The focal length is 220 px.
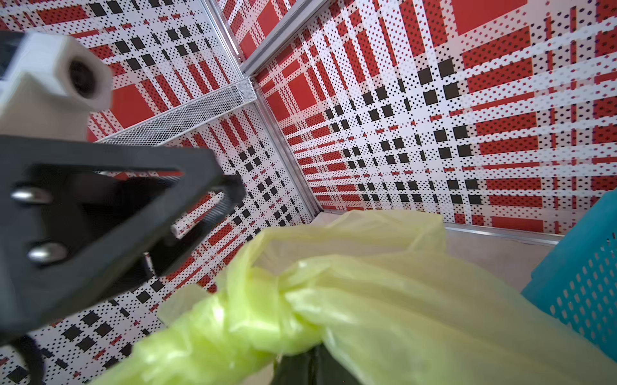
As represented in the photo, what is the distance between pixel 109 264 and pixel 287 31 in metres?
0.471

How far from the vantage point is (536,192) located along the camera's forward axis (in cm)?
34.6

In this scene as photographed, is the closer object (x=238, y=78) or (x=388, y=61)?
(x=388, y=61)

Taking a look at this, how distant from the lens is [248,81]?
52.3cm

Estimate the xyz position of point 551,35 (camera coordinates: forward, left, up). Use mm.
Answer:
(247, -277, 165)

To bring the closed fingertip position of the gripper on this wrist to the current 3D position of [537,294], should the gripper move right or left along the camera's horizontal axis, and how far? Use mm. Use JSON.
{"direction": "right", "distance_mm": 198}

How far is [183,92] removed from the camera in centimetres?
53.8

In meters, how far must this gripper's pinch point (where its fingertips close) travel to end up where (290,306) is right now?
0.028

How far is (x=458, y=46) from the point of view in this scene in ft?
0.999

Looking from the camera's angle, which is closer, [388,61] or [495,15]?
[495,15]

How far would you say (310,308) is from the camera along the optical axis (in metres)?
0.072

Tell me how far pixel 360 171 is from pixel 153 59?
21.71 inches

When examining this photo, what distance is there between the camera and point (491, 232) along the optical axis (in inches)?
15.87

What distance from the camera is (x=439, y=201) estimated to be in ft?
1.548

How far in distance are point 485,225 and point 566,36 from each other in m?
0.299

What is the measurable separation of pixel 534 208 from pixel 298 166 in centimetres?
56.3

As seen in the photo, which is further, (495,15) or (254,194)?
(254,194)

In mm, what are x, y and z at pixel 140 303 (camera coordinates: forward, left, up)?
(487, 385, -241)

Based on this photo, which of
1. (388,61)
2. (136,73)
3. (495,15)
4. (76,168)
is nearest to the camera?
(76,168)

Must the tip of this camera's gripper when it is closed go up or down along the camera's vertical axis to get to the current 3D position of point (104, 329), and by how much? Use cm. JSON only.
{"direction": "down", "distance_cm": 22.3}

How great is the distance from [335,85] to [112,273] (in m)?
0.467

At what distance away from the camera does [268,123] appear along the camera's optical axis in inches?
25.86

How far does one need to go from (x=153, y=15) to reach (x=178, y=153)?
0.611 m

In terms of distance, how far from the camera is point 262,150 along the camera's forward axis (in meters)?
0.673

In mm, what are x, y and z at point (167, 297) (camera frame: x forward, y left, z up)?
(517, 343, -241)

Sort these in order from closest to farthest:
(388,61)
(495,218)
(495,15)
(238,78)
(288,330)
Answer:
(288,330), (495,15), (388,61), (495,218), (238,78)

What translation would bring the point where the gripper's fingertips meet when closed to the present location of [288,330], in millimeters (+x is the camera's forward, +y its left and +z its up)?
(-27, 8, 9)
